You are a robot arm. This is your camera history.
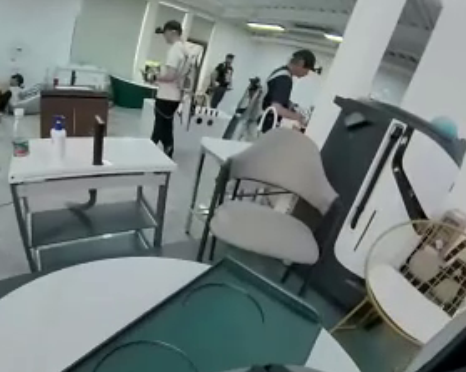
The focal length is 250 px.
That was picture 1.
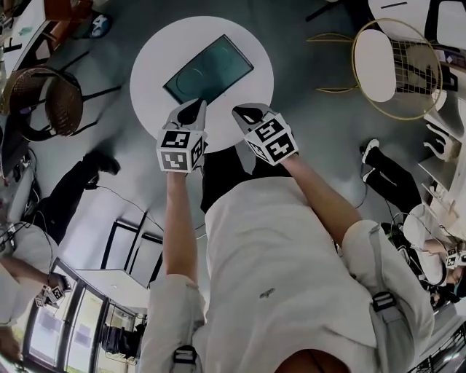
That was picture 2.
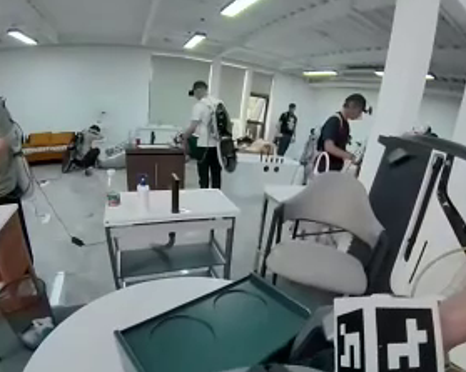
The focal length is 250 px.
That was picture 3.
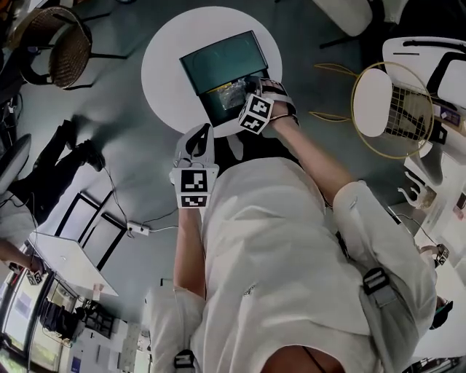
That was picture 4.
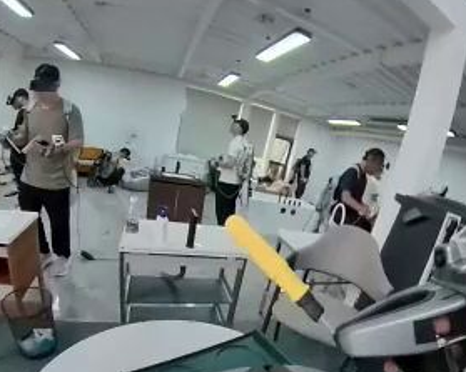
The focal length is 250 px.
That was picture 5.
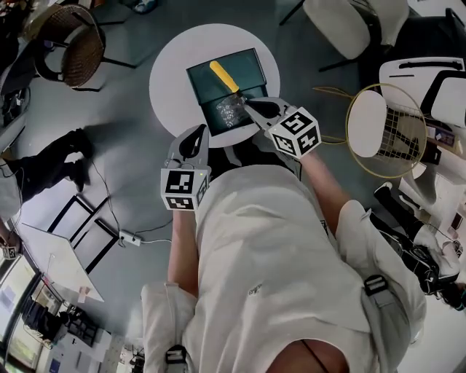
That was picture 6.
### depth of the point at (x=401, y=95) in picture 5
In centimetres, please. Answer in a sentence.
It's 372.7 cm away.

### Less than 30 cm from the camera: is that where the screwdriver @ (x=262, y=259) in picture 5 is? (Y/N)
Y

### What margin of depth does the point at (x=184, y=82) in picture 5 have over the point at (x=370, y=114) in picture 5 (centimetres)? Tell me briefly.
About 73.3 cm.

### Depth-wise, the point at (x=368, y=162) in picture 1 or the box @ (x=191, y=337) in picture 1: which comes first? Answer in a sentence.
The box @ (x=191, y=337) in picture 1 is in front.

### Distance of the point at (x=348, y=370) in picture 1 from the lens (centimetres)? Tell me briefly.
Looks like 25.5 cm.

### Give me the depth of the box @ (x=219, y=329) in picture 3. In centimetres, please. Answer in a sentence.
The depth is 29.9 cm.

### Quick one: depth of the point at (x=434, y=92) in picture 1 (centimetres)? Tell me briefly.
Approximately 184.2 cm.

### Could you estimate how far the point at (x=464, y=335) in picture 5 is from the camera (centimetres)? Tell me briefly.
11.1 cm.

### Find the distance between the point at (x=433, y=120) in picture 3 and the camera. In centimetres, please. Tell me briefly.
Somewhere near 402.1 cm.

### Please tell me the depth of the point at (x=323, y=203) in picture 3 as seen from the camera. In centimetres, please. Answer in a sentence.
I'd say 119.2 cm.

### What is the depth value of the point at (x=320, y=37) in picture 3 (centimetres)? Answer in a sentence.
The depth is 409.5 cm.

